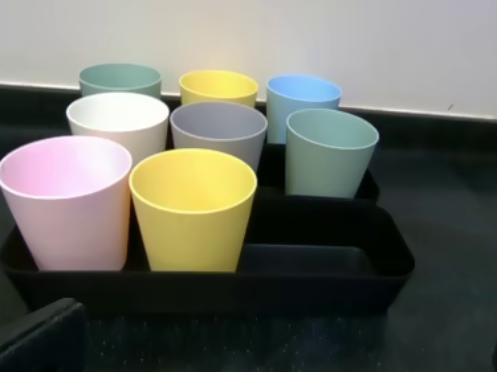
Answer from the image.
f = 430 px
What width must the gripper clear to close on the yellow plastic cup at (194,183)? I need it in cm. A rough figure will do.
~7 centimeters.
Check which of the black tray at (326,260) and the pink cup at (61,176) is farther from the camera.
The black tray.
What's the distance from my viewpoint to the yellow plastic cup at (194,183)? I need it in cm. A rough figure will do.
~31 centimeters.
